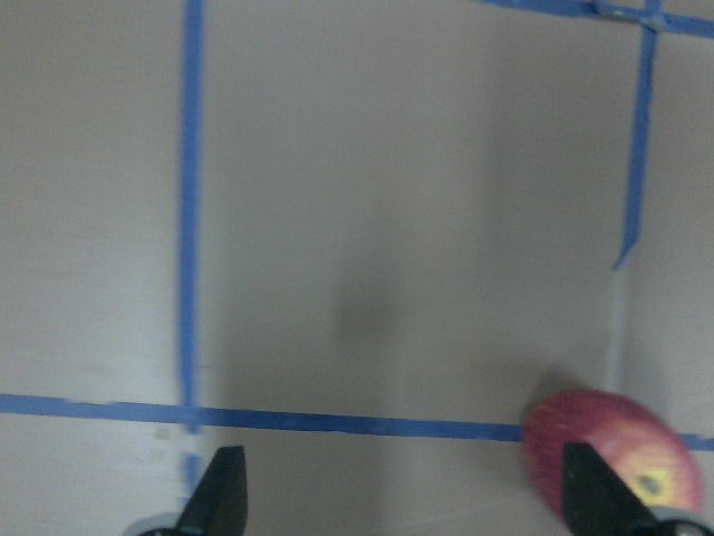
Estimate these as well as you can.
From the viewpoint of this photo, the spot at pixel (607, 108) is 30 centimetres away.
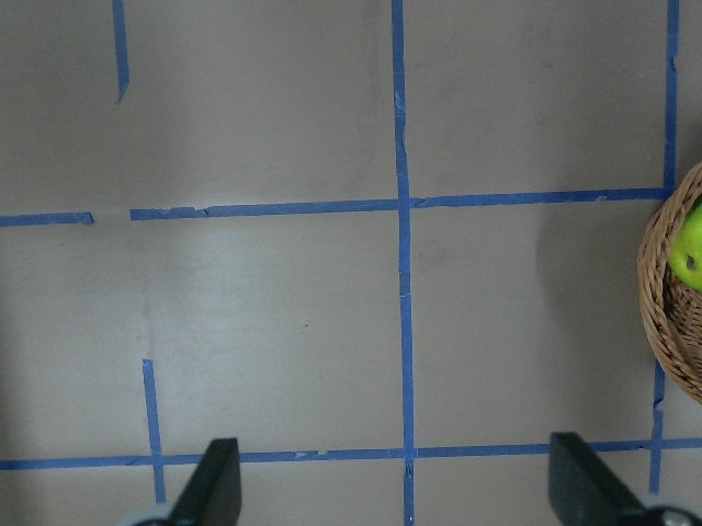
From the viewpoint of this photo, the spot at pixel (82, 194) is 46 centimetres away.
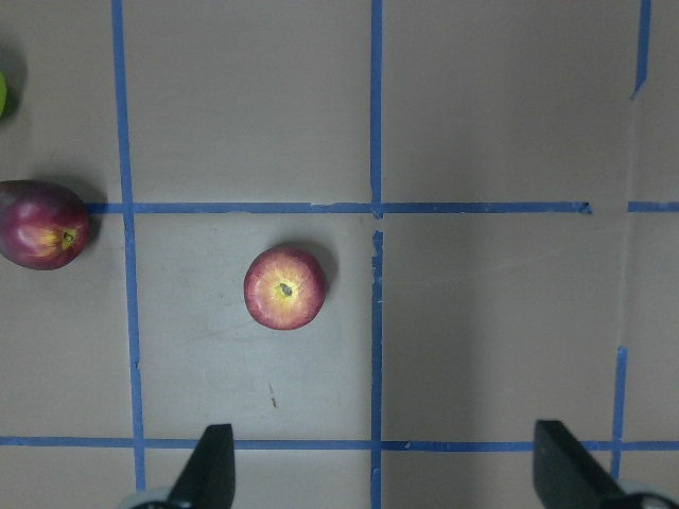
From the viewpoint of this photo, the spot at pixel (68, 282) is 43 centimetres away.
